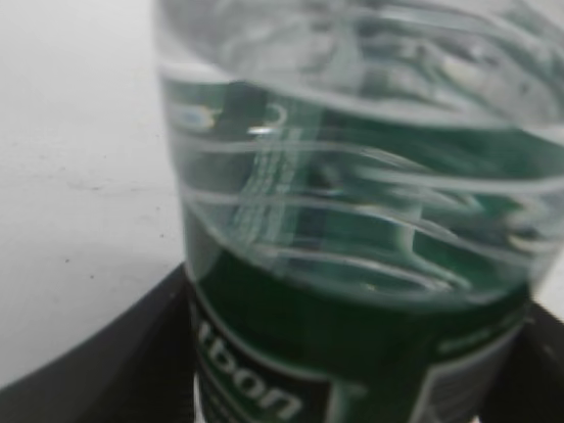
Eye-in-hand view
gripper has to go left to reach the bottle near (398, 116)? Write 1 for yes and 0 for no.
0
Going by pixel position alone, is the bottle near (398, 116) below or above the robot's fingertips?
above
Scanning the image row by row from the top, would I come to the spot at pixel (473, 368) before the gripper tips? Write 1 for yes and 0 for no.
0
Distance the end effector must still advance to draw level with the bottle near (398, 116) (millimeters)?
150
